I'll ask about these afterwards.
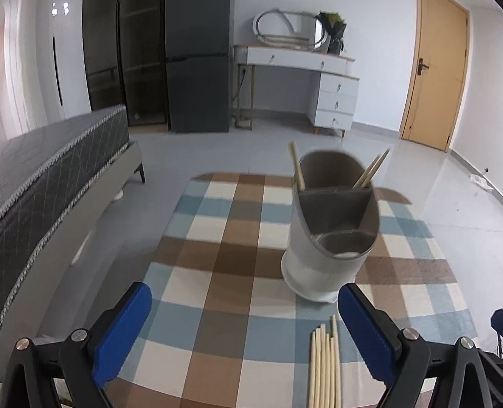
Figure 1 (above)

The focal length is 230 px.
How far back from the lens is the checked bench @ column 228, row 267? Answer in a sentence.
It's about 34.2 centimeters away.
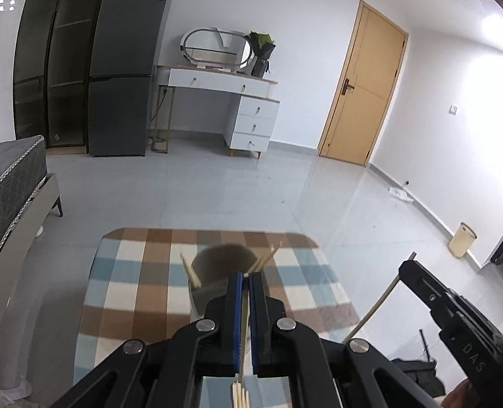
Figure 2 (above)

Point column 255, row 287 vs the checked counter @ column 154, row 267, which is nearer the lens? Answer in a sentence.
Point column 255, row 287 is closest.
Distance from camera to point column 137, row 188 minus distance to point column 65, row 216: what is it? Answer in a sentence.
It's 37.1 centimeters farther away.
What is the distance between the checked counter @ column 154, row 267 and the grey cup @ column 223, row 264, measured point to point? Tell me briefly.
About 22.8 centimeters, straight-line.
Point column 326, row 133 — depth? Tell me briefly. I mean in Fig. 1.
Roughly 195.9 centimeters from the viewpoint.
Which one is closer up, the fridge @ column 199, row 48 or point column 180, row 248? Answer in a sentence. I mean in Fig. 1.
Point column 180, row 248 is nearer the lens.
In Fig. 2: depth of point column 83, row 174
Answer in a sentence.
The depth is 127.3 centimeters.
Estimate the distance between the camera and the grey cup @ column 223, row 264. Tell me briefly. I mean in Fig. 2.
Roughly 30.2 centimeters from the viewpoint.
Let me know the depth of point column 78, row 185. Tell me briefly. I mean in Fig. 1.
64.3 centimeters.
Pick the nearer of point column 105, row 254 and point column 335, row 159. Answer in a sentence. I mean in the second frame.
Point column 105, row 254 is closer to the camera.
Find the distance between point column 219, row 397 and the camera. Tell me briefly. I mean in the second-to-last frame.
Around 18.7 centimeters.
